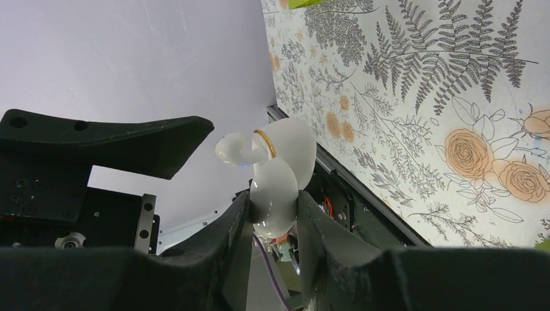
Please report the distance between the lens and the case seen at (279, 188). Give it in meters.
approximately 0.123 meters
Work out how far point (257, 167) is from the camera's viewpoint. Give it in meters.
approximately 0.139 meters
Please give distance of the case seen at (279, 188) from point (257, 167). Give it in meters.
approximately 0.020 meters
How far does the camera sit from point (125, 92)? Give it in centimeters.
approximately 63.5 centimeters
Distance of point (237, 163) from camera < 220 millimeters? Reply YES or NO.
YES
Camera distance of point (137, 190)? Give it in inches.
approximately 29.4 inches
